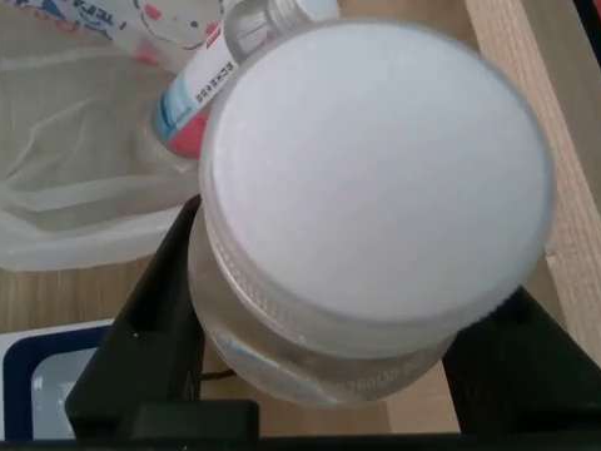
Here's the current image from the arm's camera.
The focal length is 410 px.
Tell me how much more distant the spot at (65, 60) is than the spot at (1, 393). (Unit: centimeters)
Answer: Roughly 12.2 cm.
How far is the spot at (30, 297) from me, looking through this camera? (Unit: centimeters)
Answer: Roughly 25.2 cm.
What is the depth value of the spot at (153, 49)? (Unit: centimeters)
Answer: Roughly 34.3 cm.
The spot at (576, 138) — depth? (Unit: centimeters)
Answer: Roughly 20.3 cm.
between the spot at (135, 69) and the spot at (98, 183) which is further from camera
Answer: The spot at (135, 69).
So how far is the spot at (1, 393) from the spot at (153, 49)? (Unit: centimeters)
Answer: Roughly 28.1 cm.
